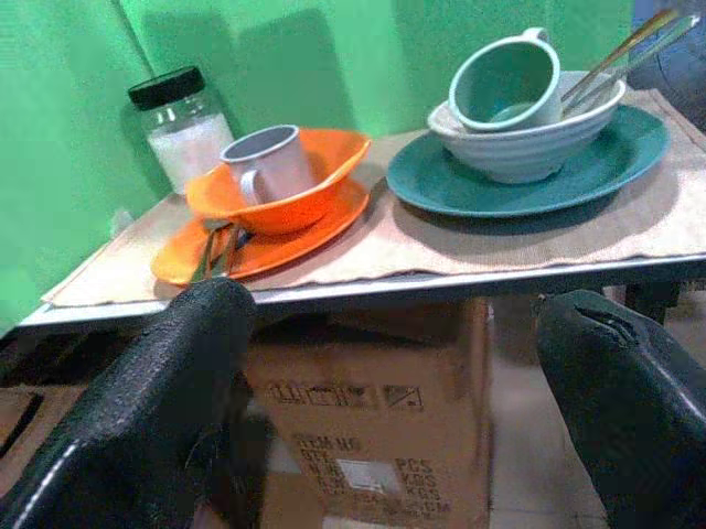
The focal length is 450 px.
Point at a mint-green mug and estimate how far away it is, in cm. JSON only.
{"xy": [503, 88], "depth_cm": 37.0}
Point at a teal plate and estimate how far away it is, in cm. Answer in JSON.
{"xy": [427, 179], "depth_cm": 41.8}
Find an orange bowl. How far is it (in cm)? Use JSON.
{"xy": [334, 151], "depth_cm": 46.7}
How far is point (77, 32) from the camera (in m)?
0.532
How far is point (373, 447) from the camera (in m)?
0.678
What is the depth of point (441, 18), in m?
0.498
